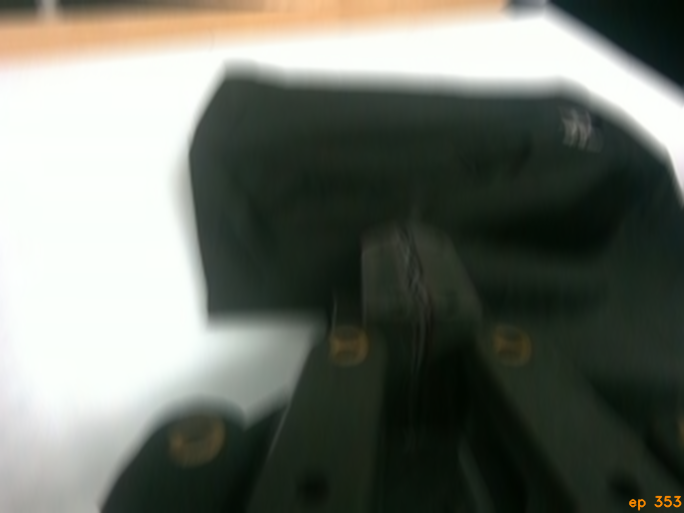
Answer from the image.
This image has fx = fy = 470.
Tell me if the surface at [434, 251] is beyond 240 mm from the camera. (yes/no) no
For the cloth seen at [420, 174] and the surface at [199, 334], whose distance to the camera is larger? the cloth seen at [420, 174]
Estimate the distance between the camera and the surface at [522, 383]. 65 mm
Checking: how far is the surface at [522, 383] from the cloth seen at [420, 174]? 229 mm
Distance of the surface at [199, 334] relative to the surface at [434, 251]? 129 mm
